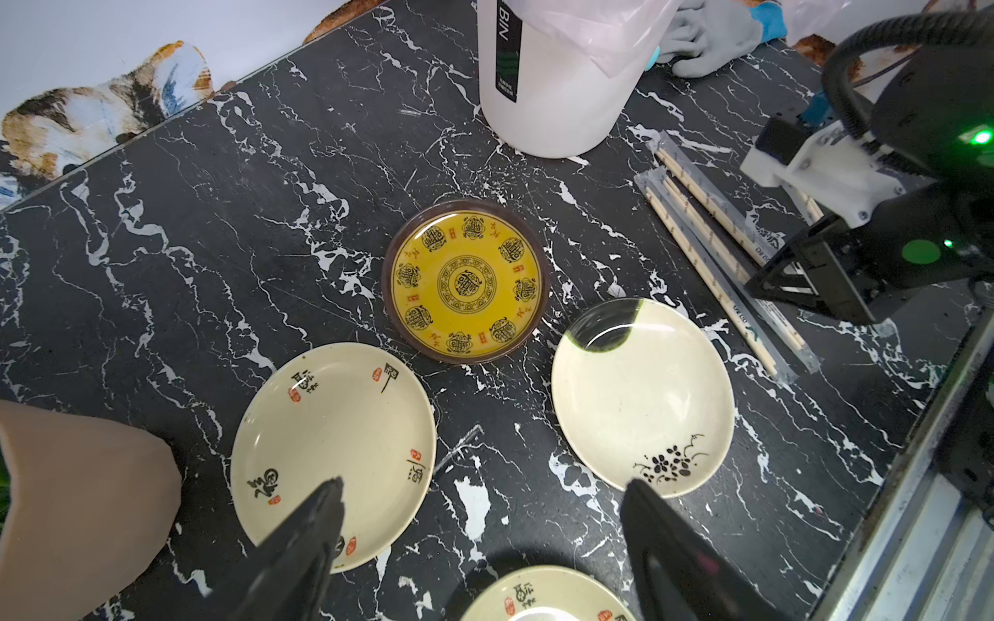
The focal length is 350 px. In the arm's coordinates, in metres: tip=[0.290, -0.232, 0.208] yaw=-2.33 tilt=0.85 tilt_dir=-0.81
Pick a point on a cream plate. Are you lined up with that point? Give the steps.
Cream plate: at (339, 417)
Spot straight below the gripper: (473, 468)
Error right in the picture ≈ -0.106 m
Error up in the picture ≈ 0.036 m
Picture right, in the arm's axes = (cos(yaw), sin(yaw)) = (cos(-2.33), sin(-2.33)) = (-0.688, -0.725)
Picture up, in the arm's axes = (-sin(yaw), cos(yaw)) = (0.725, -0.688)
Move = error right × picture right + error up × picture up = -0.106 × (-0.688, -0.725) + 0.036 × (0.725, -0.688) = (0.099, 0.052) m
Target = tip + move = (0.290, -0.232) + (0.099, 0.052) = (0.389, -0.180) m
Length of the move = √(0.099² + 0.052²) = 0.112 m
Lined up (within 0.02 m)? 0.112 ≥ 0.02, so no
